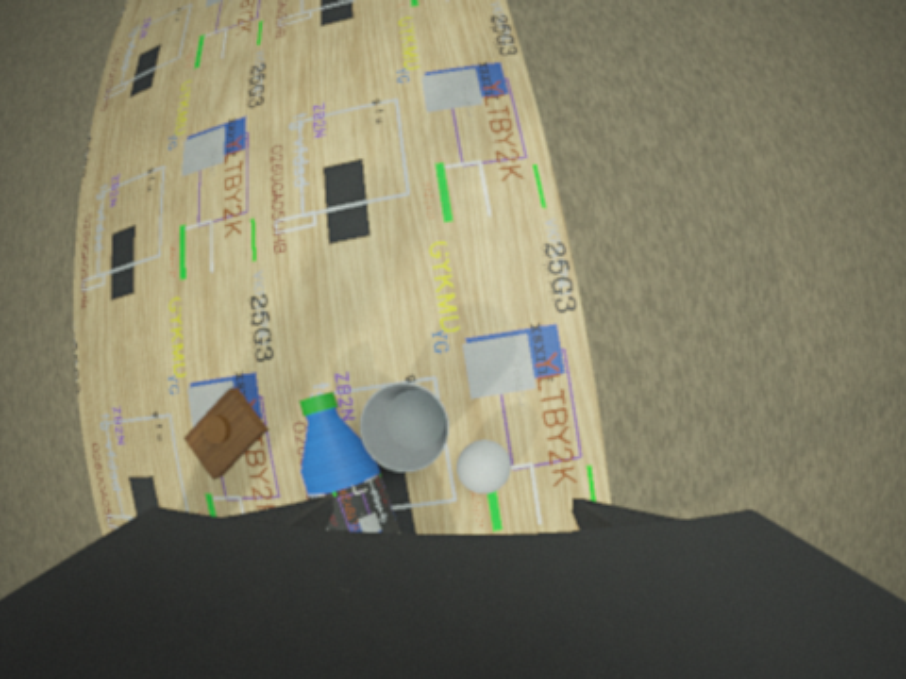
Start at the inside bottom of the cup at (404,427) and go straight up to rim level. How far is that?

~0.058 metres

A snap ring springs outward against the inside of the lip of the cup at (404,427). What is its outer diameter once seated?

~0.061 metres

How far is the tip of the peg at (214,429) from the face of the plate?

~0.010 metres

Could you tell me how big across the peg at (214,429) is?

~0.025 metres

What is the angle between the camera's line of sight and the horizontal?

~84 degrees

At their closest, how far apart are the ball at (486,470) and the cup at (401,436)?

~0.017 metres

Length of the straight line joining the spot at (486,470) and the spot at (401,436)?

~0.081 metres

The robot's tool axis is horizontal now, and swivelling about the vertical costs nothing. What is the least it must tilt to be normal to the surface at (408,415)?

~90 degrees

